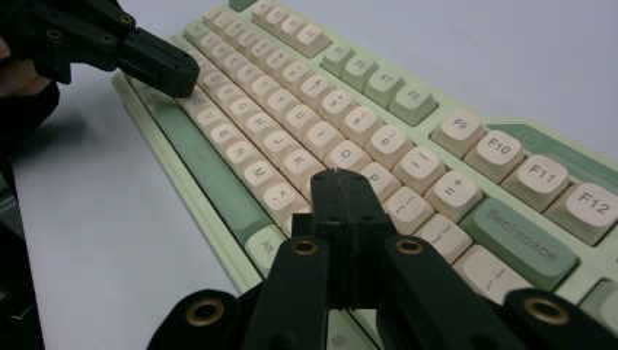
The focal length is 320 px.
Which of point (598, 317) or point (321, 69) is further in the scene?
point (321, 69)

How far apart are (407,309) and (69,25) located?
7.84 inches

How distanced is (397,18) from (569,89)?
0.136m

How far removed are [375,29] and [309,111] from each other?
132mm

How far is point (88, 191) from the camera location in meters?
0.213

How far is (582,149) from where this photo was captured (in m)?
0.136

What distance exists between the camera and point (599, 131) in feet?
0.565

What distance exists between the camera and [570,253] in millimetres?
110

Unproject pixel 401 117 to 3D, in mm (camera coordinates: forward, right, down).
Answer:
(163, 48, -30)

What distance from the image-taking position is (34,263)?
7.38 inches

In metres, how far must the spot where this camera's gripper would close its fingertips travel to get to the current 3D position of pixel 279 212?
0.041

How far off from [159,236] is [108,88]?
0.567ft

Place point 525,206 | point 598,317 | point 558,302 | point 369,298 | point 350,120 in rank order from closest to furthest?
point 558,302 → point 369,298 → point 598,317 → point 525,206 → point 350,120

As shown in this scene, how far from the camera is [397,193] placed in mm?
139

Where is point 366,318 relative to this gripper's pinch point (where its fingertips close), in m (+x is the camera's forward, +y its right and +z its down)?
(0.003, 0.012, 0.046)

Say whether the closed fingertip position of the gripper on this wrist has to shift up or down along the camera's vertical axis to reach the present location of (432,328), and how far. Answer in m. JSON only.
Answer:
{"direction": "down", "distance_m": 0.016}

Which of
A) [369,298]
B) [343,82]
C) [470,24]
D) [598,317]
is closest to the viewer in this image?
[369,298]

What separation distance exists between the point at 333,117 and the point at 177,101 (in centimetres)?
11.0

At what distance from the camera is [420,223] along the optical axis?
0.430 feet

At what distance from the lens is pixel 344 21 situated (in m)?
0.274

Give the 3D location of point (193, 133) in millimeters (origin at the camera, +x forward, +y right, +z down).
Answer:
(186, -68, -24)

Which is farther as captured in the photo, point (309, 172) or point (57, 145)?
point (57, 145)

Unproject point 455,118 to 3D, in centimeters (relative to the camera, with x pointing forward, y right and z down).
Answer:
(14.7, 6.8, -2.6)

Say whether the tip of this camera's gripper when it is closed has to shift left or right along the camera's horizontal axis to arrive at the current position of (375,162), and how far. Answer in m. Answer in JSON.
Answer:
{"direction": "right", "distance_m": 0.022}

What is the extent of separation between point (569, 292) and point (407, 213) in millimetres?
60

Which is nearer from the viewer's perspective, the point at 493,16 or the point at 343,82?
the point at 343,82

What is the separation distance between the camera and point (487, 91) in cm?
20.2
